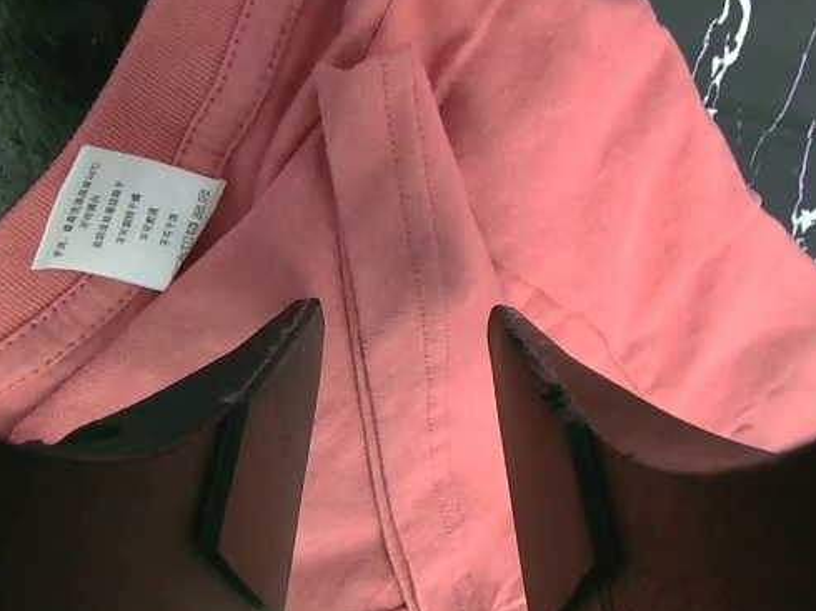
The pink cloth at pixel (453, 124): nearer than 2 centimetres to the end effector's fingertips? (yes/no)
no
